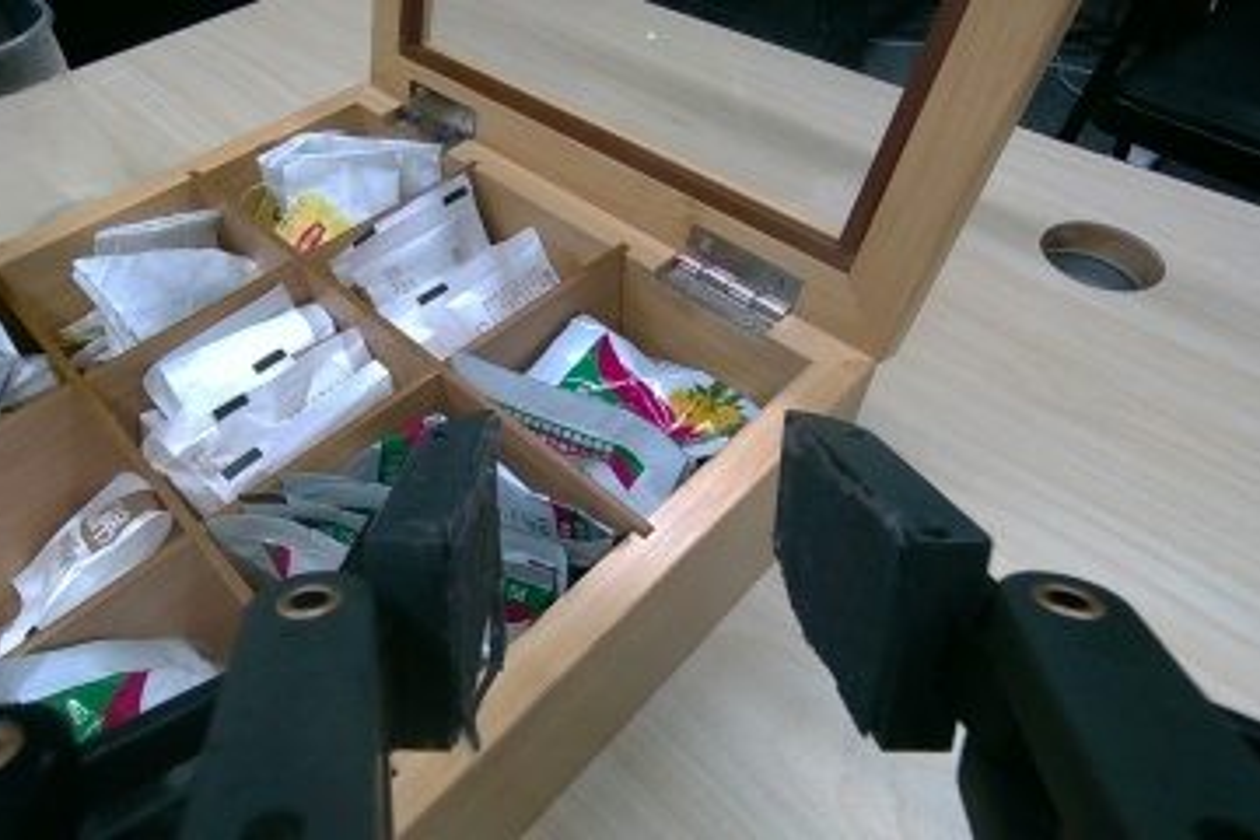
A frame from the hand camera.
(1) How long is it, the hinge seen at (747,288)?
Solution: ~36 millimeters.
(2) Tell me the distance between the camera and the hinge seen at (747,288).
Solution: ~215 millimeters.
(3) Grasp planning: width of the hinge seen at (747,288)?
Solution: ~20 millimeters.
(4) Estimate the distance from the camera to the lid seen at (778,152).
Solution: ~223 millimeters.
